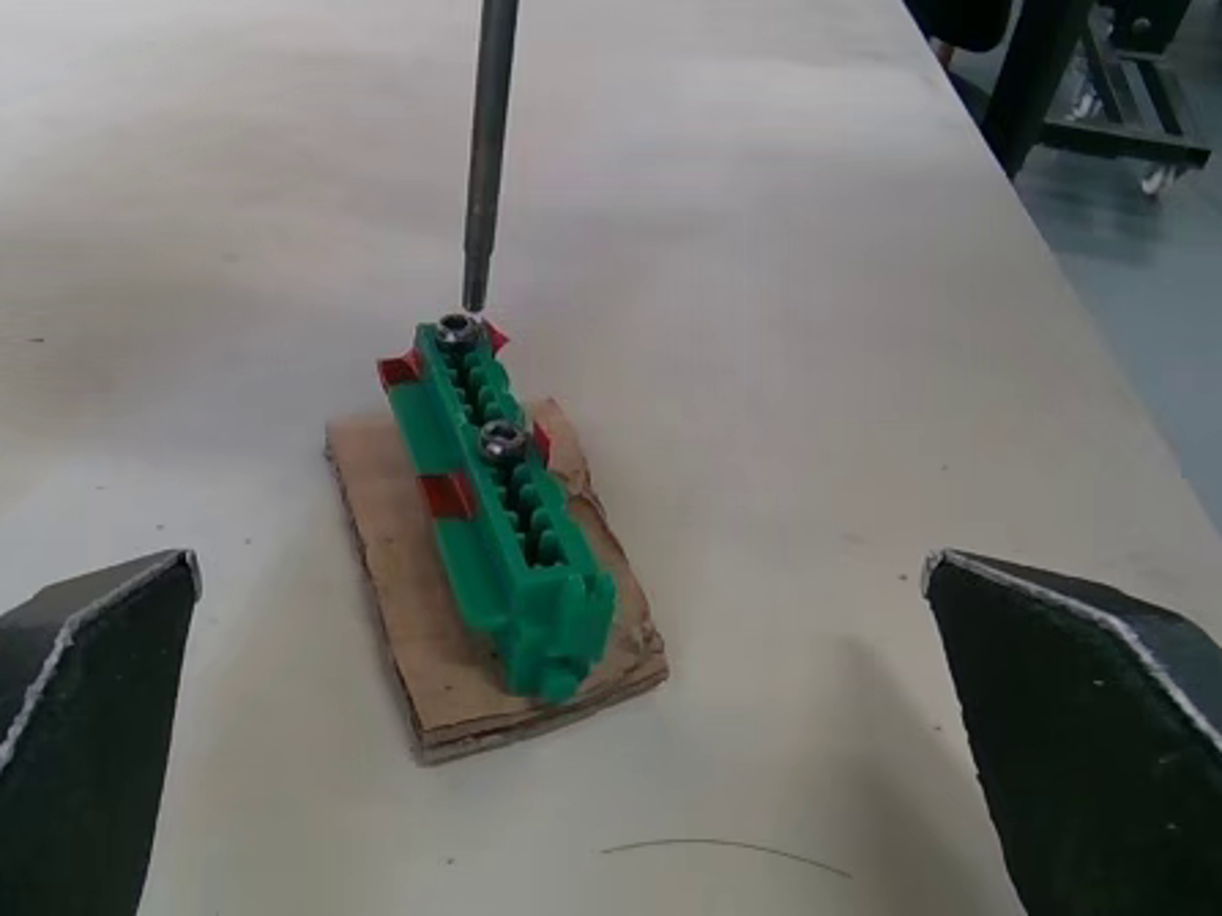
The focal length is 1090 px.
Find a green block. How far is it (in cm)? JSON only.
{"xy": [531, 589], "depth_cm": 10.0}
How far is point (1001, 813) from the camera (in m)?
0.09
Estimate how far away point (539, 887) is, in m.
0.09
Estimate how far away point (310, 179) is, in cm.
18.9
